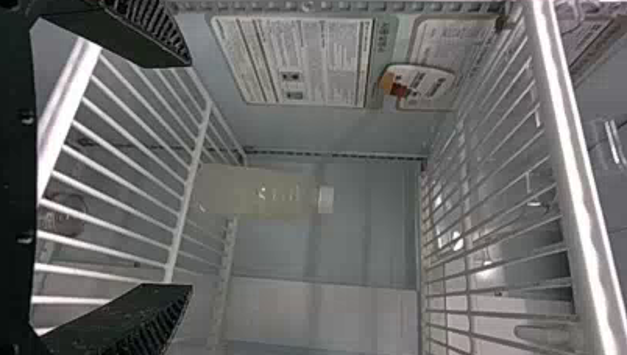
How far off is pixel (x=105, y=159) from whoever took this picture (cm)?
That's 57.2 centimeters.
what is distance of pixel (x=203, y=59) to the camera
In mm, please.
Pixel (x=203, y=59) sits about 340 millimeters away.
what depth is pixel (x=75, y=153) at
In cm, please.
Roughly 20.6 centimeters from the viewpoint.
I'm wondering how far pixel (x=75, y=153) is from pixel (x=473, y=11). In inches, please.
Around 11.6 inches.
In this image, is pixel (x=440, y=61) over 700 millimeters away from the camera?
no
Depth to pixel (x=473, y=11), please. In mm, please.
It's roughly 255 millimeters from the lens.
